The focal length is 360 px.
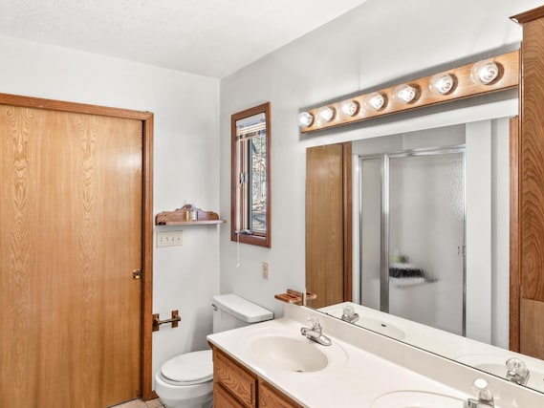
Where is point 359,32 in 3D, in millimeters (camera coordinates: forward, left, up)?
(1698, -405, 800)

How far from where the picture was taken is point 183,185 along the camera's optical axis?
254 centimetres

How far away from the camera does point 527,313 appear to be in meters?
1.15

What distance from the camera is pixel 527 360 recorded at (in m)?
1.15

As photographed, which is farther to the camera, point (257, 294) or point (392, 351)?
point (257, 294)

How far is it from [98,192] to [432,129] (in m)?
1.90

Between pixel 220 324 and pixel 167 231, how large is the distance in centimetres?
72

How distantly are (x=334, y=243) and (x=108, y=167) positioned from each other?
1489 mm

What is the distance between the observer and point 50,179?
2.07m

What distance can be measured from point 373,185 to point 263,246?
0.91 metres

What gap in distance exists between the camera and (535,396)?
1084 mm

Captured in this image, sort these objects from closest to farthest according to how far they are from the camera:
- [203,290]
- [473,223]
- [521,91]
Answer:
[521,91] → [473,223] → [203,290]

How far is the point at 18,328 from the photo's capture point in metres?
1.99

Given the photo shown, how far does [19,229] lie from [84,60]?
1073 mm

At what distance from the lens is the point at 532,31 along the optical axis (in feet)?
3.39

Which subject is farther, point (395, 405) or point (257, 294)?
point (257, 294)

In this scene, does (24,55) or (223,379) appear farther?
(24,55)

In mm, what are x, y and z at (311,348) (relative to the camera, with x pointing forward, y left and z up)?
(1612, -173, -644)

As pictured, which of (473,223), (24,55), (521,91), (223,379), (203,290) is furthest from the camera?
(203,290)

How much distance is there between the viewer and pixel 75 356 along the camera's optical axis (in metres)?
2.16

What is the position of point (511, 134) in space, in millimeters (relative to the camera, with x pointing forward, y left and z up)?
(1184, -769, 224)

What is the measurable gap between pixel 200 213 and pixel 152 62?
41.9 inches

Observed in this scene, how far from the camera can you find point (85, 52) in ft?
7.06
